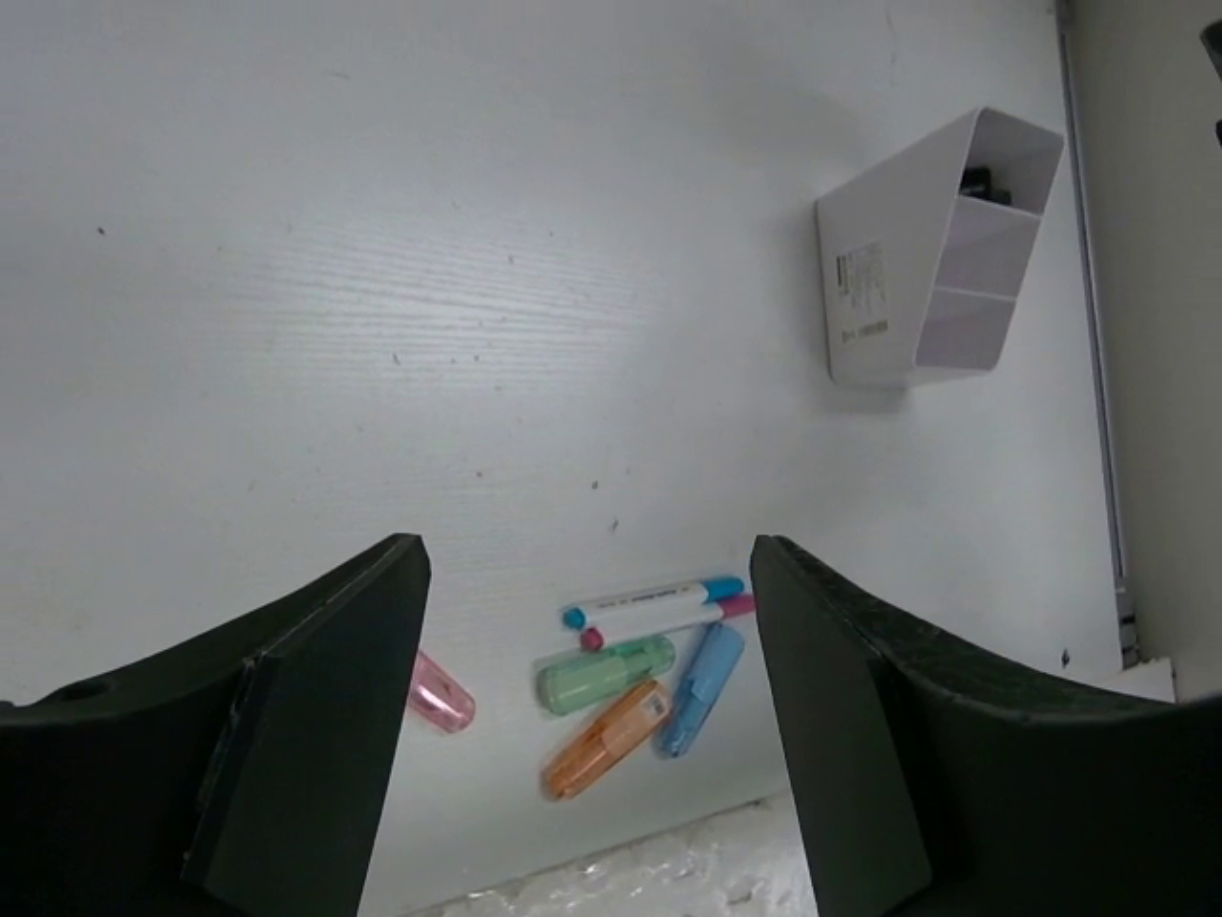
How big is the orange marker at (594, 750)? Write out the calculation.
Physical size ≈ 8.5 cm
Edge pixels: (550, 788), (667, 690)
Size in pixels = √((667 − 550)² + (788 − 690)²) = 153 px
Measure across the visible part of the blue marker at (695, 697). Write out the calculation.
Physical size ≈ 8.5 cm
Edge pixels: (667, 755), (731, 627)
Size in pixels = √((731 − 667)² + (755 − 627)²) = 143 px
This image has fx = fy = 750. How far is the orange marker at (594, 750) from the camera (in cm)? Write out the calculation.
Distance from the camera = focal length × physical size ÷ size in pixels = 750 × 8.5 ÷ 153 = 41.7 cm
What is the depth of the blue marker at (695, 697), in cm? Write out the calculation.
Distance from the camera = focal length × physical size ÷ size in pixels = 750 × 8.5 ÷ 143 = 44.6 cm
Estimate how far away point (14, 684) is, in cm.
29.4
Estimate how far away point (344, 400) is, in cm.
36.6
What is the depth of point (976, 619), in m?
0.601
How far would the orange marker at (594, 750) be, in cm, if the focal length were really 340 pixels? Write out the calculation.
Distance from the camera = focal length × physical size ÷ size in pixels = 340 × 8.5 ÷ 153 = 18.9 cm
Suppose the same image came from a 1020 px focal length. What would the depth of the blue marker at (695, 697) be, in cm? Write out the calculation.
Distance from the camera = focal length × physical size ÷ size in pixels = 1020 × 8.5 ÷ 143 = 60.6 cm
